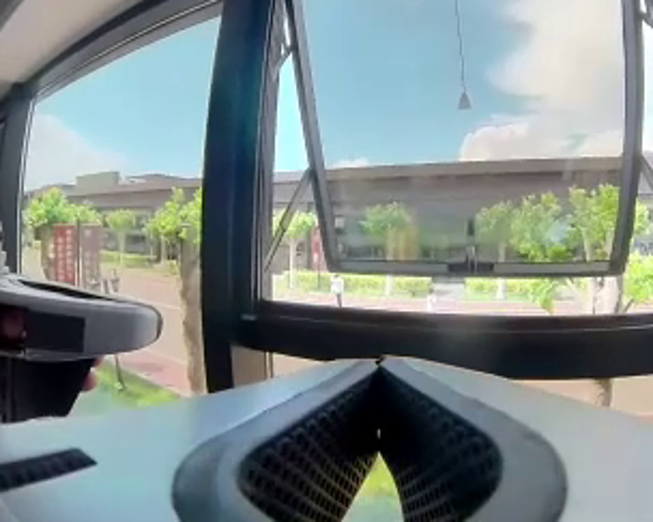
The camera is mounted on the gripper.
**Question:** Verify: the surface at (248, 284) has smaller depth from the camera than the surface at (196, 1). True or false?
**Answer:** true

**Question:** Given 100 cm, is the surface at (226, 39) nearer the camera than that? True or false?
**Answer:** true

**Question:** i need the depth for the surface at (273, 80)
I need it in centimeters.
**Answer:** 62.1 cm

